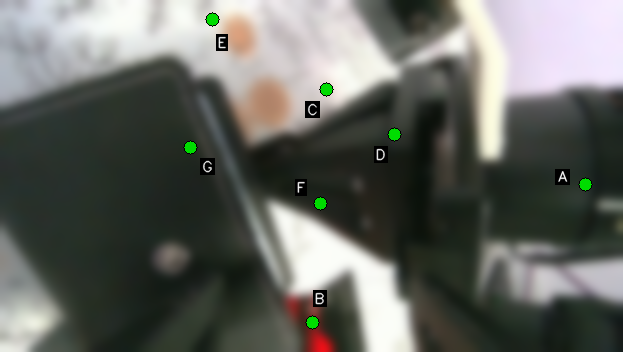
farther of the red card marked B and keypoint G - The red card marked B.
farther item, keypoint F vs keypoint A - Keypoint F.
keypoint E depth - 15.8cm.
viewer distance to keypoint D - 10.4cm.
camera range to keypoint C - 21.9cm.
